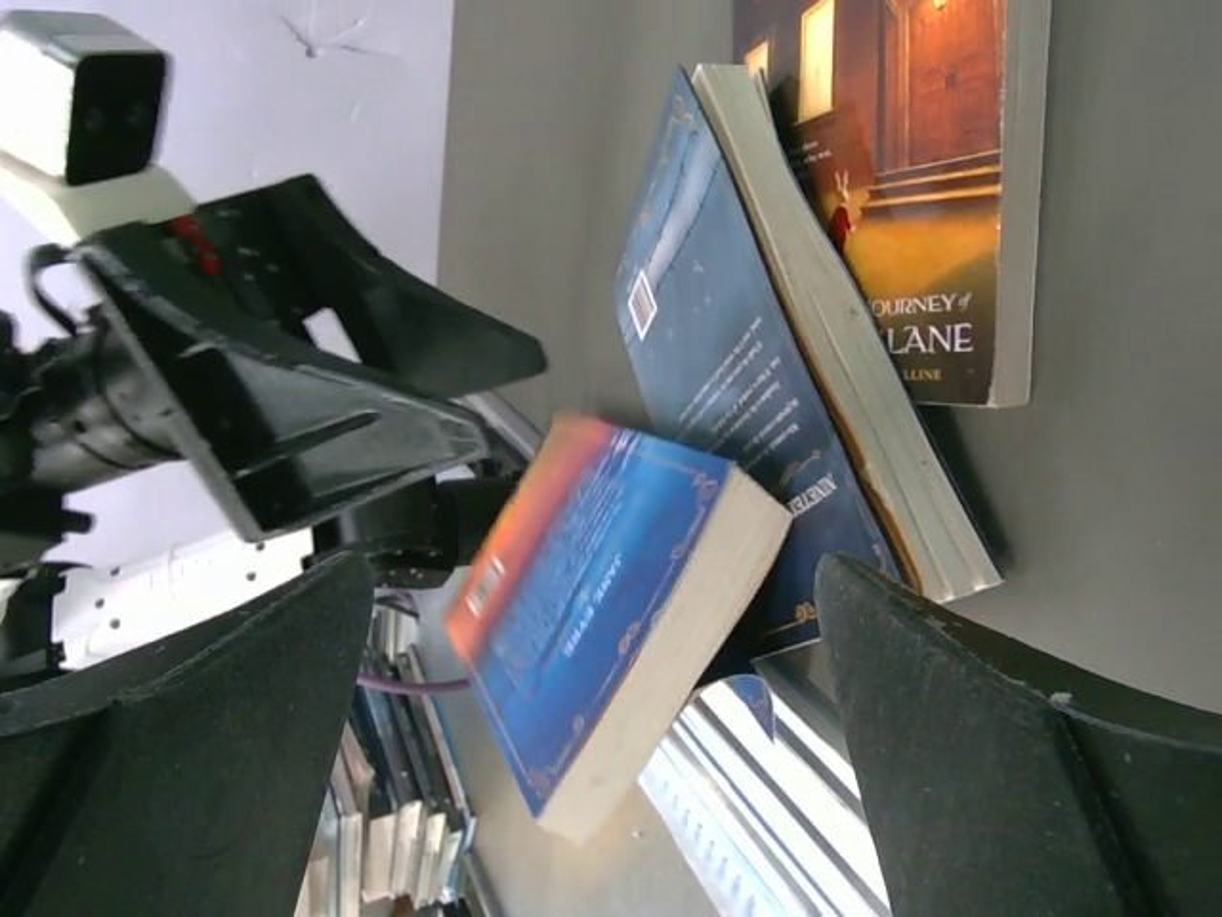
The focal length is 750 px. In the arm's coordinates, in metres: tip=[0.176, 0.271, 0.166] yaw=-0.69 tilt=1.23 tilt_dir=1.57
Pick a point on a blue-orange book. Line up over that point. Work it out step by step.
Blue-orange book: pixel (594, 591)
Going straight down, the gripper lands at: (1042, 520)
Gap right in the picture: about -0.148 m
Gap up in the picture: about -0.043 m
Picture right, in the arm's axes = (cos(yaw), sin(yaw)) = (cos(-0.69), sin(-0.69)) = (0.771, -0.637)
Picture up, in the arm's axes = (-sin(yaw), cos(yaw)) = (0.637, 0.771)
Move = gap right * picture right + gap up * picture up = -0.148 * (0.771, -0.637) + (-0.043) * (0.637, 0.771) = (-0.141, 0.061) m
New position = tip + move = (0.176, 0.271) + (-0.141, 0.061) = (0.035, 0.332) m
Distance to move = sqrt((-0.141)^2 + 0.061^2) = 0.154 m
Already lined up (within 0.02 m)? 0.154 >= 0.02, so no
